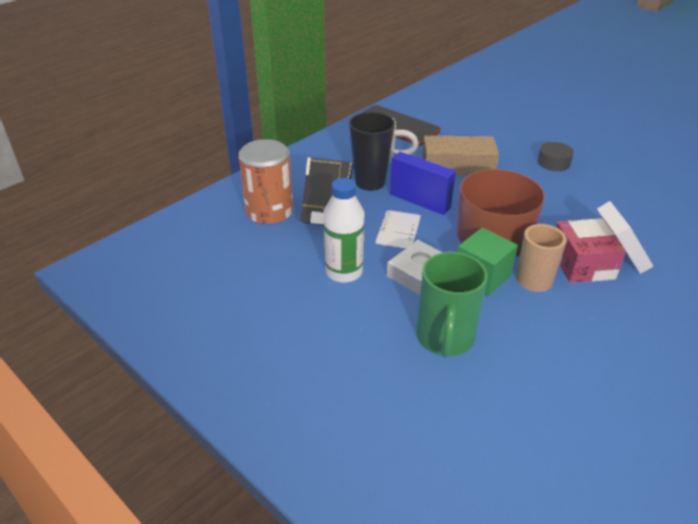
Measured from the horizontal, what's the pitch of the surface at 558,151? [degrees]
0
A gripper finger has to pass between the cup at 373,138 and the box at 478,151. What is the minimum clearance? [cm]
6.5
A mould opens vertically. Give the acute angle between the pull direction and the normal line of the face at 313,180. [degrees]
50
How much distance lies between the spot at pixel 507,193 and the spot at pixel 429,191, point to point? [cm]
11.9
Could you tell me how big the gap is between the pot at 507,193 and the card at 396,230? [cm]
5.9
